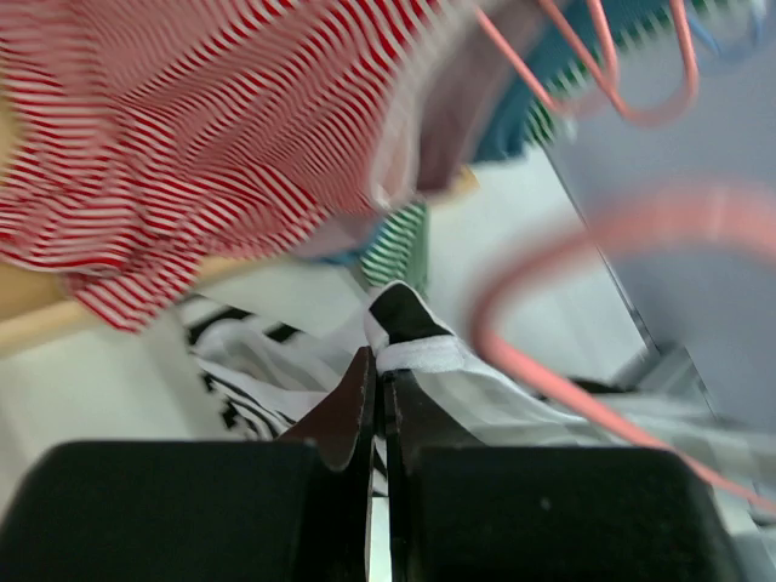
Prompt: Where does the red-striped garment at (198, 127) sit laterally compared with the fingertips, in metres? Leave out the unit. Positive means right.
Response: -0.155

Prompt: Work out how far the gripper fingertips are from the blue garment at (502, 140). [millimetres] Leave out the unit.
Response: 269

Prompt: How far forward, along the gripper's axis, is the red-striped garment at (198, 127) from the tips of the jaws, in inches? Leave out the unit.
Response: 10.5

